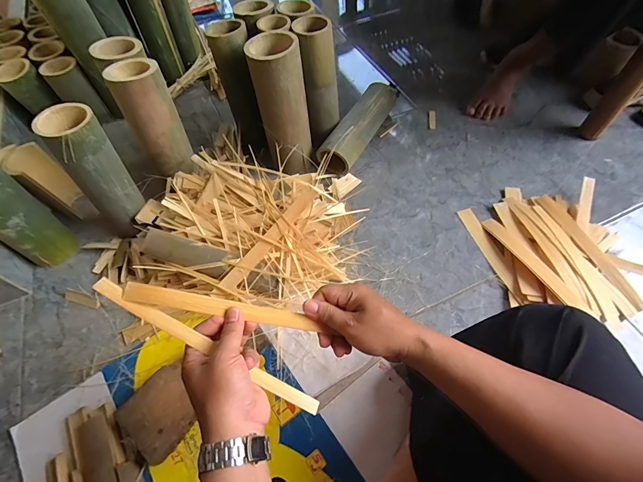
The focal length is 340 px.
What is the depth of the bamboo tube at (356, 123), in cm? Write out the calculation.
Edges: (393, 86), (325, 172)
Actual span ~ 27.2 cm
Span in pixels = sqrt((393 - 325)**2 + (172 - 86)**2) = 110 px
Depth = focal length * actual span / span in pixels = 340 * 27.2 / 110 = 84.1 cm
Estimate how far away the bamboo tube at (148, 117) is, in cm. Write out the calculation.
Edges: (124, 59), (180, 171)
Actual span ~ 24.7 cm
Span in pixels = sqrt((180 - 124)**2 + (171 - 59)**2) = 125 px
Depth = focal length * actual span / span in pixels = 340 * 24.7 / 125 = 67.2 cm
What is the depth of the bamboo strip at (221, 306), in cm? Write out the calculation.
Edges: (123, 290), (317, 324)
Actual span ~ 22.4 cm
Span in pixels = sqrt((317 - 123)**2 + (324 - 290)**2) = 197 px
Depth = focal length * actual span / span in pixels = 340 * 22.4 / 197 = 38.7 cm
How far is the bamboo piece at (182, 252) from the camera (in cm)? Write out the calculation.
Edges: (136, 240), (227, 269)
Actual span ~ 17.9 cm
Span in pixels = sqrt((227 - 136)**2 + (269 - 240)**2) = 96 px
Depth = focal length * actual span / span in pixels = 340 * 17.9 / 96 = 63.4 cm
